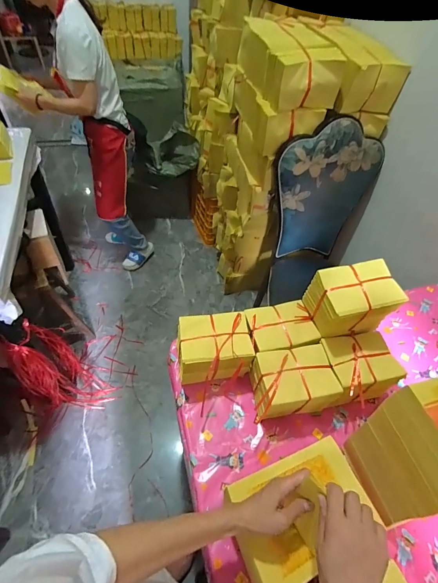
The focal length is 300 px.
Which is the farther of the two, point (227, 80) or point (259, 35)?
point (227, 80)

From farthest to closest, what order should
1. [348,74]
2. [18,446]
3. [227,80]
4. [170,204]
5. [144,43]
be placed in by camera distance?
[170,204] > [144,43] > [227,80] > [18,446] > [348,74]

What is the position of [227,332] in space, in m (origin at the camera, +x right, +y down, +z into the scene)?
(0.019, 0.095, 0.691)

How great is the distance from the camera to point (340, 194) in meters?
1.271

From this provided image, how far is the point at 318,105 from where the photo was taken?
3.542 feet

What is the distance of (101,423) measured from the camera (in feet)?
4.419

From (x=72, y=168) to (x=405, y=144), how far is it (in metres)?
2.335

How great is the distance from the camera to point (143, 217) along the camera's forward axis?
8.896 ft

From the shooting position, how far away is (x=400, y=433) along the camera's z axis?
49.3cm

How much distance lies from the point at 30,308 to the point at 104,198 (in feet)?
2.160

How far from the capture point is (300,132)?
3.717 ft

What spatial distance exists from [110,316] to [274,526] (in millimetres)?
1444

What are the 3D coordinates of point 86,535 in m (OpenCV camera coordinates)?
(-0.153, 0.282, 0.348)

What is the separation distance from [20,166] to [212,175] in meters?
0.929

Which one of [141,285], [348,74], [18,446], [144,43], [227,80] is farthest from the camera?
[144,43]

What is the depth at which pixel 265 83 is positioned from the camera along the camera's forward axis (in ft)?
3.545

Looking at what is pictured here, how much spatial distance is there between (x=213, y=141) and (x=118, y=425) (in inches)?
57.80

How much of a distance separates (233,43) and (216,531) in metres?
1.821

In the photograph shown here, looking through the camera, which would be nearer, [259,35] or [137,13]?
[259,35]

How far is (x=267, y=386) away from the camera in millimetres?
631

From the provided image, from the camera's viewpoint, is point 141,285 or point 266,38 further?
point 141,285

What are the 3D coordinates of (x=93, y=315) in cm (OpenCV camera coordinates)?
(-69.2, 13.1, 166.3)

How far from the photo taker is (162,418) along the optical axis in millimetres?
1377
